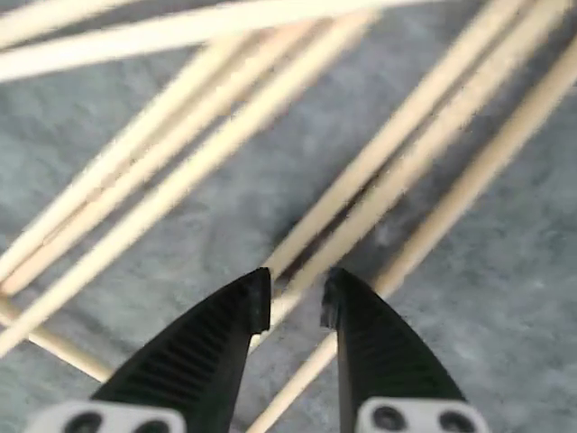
(1) Which is at a greater distance from the camera, the surface at column 22, row 216 or the surface at column 127, row 55? Reply in plain English.
Solution: Looks like the surface at column 22, row 216.
(2) How far back from the lens is the chopstick located at column 381, row 196? Reply in plain English.
Solution: The camera is 4.3 inches from the chopstick located at column 381, row 196.
(3) Checking: how far is the surface at column 533, row 134 from my camera right now? Reply in plain English.
Solution: About 3.9 inches.
(4) Check whether the distance from the camera to the surface at column 416, row 64 exceeds 5.4 inches. Reply YES or NO.
Solution: NO
(5) What's the distance to the surface at column 254, row 101 from the camera position? Reply in plain English.
Solution: Depth: 3.9 inches.
(6) Estimate the distance that separates the surface at column 548, row 106 and the chopstick located at column 381, row 196. Reply in plain English.
Solution: It's about 1.7 inches.
(7) So how far away from us is the surface at column 548, row 106 in this picture? Reply in plain English.
Solution: I'd say 3.8 inches.
